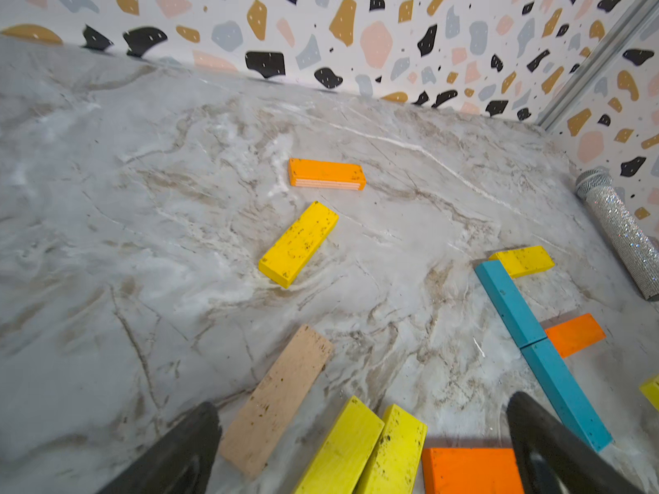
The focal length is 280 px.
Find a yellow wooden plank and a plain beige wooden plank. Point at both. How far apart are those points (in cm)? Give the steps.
Yellow wooden plank: at (331, 476), depth ≈ 16.7 cm
Plain beige wooden plank: at (254, 433), depth ≈ 16.7 cm
Offset across the image ≈ 5.2 cm
Depth offset = 16.7 − 16.7 = 0.0 cm
Total distance = √(offset across the image² + depth offset²) = √(5.2² + 0.0²) = 5.2 cm
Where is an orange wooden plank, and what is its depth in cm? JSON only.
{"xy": [578, 333], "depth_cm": 29.8}
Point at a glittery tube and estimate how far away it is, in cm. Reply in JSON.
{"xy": [658, 283], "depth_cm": 38.2}
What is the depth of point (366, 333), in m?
0.237
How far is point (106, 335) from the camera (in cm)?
18.1
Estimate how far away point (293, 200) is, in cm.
29.1
